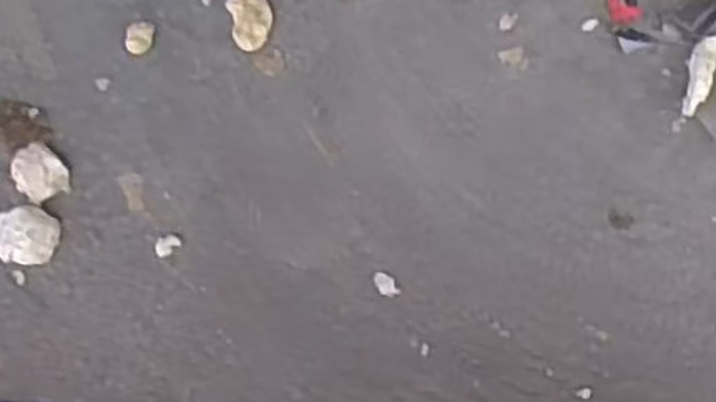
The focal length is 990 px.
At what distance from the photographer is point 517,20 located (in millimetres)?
516

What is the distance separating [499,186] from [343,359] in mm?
115

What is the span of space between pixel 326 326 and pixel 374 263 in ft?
0.125

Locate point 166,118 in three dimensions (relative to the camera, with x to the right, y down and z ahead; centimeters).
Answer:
(-9.5, -4.1, 48.9)

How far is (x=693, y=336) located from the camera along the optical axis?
48.4cm

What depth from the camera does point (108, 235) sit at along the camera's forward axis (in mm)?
476

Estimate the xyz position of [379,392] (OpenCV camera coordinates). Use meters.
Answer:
(0.010, 0.090, 0.467)

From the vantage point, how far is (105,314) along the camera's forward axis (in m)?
0.465

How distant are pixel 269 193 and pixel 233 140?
0.033m

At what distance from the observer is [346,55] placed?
1.669 feet

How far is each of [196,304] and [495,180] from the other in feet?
0.522

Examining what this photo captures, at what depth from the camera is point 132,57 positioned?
497mm

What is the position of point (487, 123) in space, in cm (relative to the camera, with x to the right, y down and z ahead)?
(6.6, -3.9, 50.3)

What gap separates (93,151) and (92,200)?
2.4 centimetres

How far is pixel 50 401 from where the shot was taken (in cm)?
45.4

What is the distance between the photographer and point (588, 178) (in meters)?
0.499

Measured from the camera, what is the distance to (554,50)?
1.683 feet

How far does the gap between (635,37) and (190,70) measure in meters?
0.231
